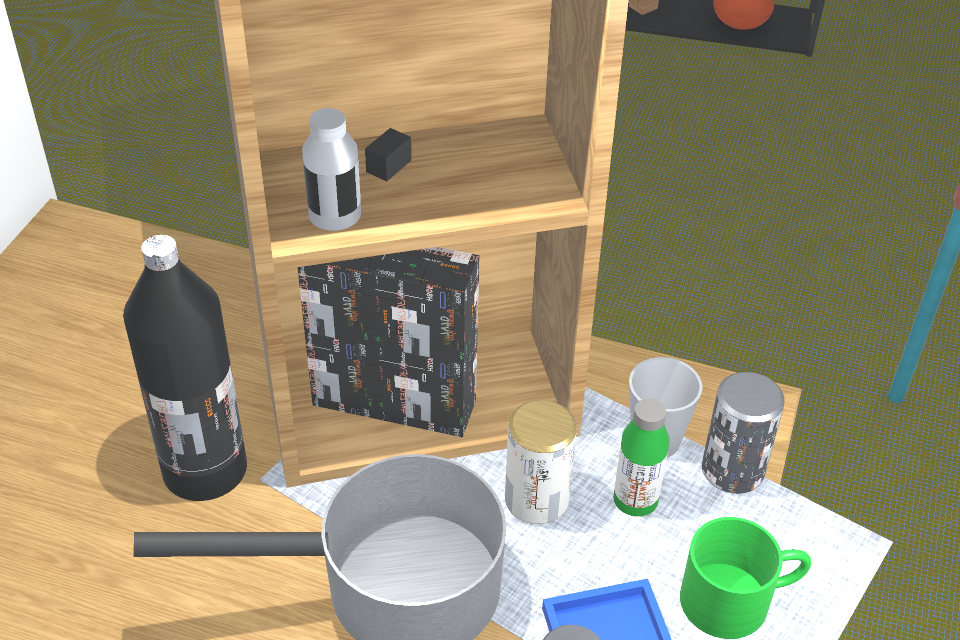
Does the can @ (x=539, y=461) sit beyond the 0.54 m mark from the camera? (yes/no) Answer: yes
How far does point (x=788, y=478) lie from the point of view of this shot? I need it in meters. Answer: 2.17 m.
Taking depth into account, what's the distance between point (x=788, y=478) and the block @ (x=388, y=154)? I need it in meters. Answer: Approximately 1.20 m.
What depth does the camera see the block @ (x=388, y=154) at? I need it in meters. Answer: That's 1.20 m.
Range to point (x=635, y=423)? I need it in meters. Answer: 1.27 m, roughly.
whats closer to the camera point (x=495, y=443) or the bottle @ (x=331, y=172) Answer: Pretty sure it's the bottle @ (x=331, y=172).
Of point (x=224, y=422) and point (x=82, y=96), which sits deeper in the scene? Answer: Point (x=82, y=96).
